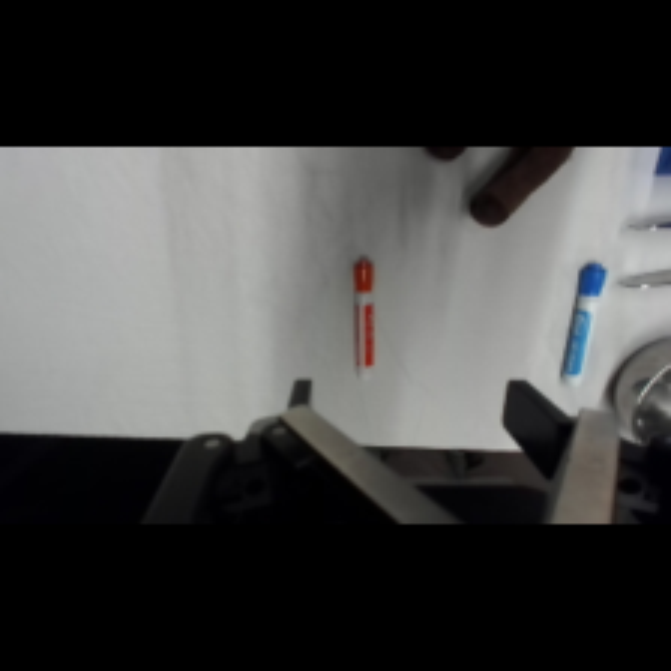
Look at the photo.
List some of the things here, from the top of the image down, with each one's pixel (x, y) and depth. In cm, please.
dark brown cylinder: [510, 187]; 27.5 cm
red marker: [363, 274]; 34.1 cm
blue marker: [594, 280]; 33.6 cm
silver metal utensil: [654, 280]; 34.5 cm
blue object: [591, 283]; 33.8 cm

